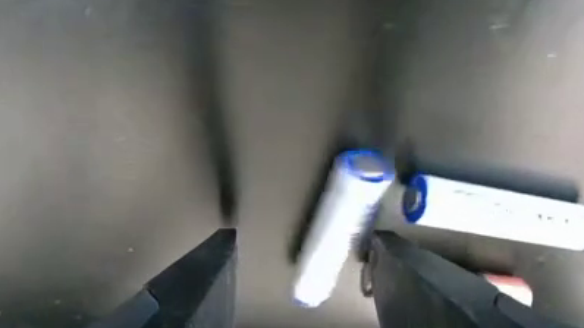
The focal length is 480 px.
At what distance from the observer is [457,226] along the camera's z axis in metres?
0.10

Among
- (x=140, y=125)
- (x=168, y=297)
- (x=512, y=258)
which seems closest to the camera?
(x=168, y=297)

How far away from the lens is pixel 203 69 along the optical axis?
0.09 meters

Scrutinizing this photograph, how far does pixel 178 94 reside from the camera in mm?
89

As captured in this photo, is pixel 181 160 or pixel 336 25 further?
pixel 181 160

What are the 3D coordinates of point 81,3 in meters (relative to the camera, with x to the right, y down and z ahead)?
(-0.034, -0.026, 0.075)

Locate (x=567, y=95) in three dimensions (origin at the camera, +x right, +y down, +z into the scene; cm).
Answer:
(5.3, -1.3, 9.5)

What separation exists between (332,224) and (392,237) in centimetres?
1.4

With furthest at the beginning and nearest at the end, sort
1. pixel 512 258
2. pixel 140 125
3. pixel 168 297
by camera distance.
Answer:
pixel 512 258 → pixel 140 125 → pixel 168 297

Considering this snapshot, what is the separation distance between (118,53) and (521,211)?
0.09 meters

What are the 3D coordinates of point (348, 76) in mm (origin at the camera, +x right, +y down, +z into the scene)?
(10, -16, 88)

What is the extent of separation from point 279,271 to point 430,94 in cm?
6.7

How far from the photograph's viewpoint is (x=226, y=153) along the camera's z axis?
3.95 inches

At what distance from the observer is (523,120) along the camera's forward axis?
0.10 metres

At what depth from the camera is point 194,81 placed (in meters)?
0.09

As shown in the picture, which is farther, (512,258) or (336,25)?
(512,258)

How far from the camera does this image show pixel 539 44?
8.6 cm

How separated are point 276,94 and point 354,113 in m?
0.02

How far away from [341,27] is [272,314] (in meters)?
0.10

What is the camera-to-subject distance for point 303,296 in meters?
0.12

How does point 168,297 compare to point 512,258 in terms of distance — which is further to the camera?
point 512,258

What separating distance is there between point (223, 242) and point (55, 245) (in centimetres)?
5.7

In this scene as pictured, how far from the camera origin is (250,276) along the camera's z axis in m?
0.13
